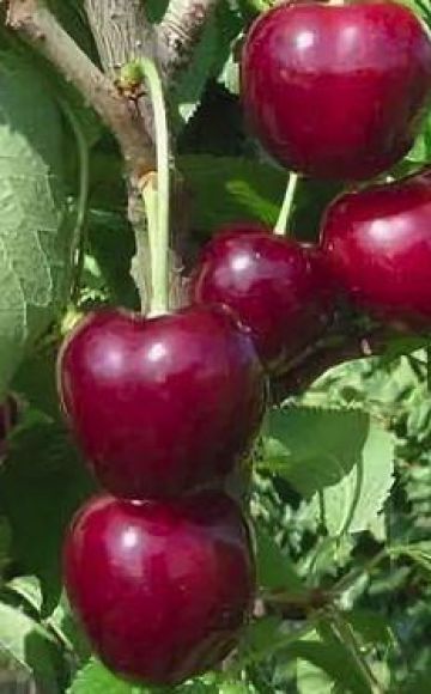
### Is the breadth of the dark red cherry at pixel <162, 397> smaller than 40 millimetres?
Yes

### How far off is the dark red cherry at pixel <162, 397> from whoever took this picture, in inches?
15.7 inches

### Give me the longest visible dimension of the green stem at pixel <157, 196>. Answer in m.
0.032 metres

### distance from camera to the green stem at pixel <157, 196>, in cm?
40.4 centimetres

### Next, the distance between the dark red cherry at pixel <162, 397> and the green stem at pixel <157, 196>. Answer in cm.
2.6 centimetres

